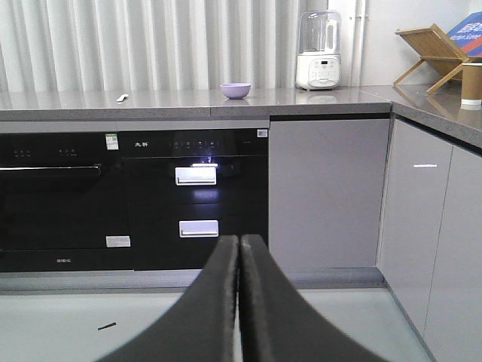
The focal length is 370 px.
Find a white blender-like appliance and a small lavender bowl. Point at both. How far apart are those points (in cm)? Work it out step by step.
White blender-like appliance: pixel (317, 50), depth ≈ 185.1 cm
Small lavender bowl: pixel (236, 91), depth ≈ 155.7 cm
Gap in the image plane ≈ 47.4 cm
Depth gap = 185.1 - 155.7 = 29.4 cm
Total distance = √(gap in the image plane² + depth gap²) = √(47.4² + 29.4²) = 55.8 cm
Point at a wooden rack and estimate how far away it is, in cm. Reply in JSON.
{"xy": [432, 47], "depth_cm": 166.7}
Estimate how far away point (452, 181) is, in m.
1.022
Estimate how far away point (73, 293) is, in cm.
169.9
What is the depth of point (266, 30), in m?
1.944
